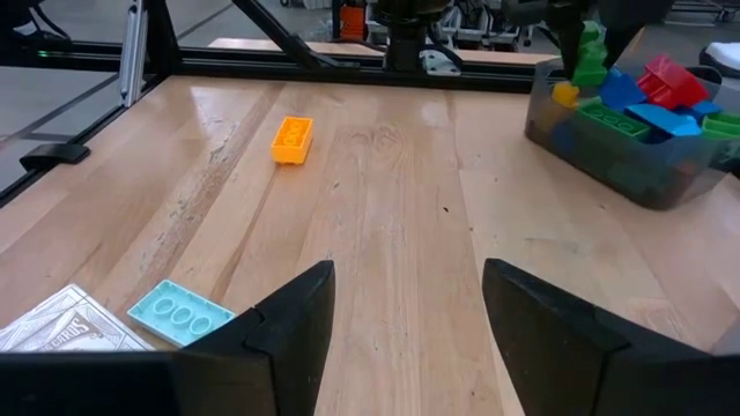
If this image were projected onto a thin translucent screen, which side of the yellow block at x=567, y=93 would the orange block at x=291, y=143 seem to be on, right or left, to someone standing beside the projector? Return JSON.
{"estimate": "left"}

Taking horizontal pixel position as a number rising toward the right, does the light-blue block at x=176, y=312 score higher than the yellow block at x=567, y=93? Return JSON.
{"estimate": "no"}

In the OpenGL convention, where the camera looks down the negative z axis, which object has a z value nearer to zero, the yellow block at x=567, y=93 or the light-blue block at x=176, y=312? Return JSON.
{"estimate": "the light-blue block"}

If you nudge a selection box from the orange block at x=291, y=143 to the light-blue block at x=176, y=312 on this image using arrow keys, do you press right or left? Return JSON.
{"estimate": "left"}

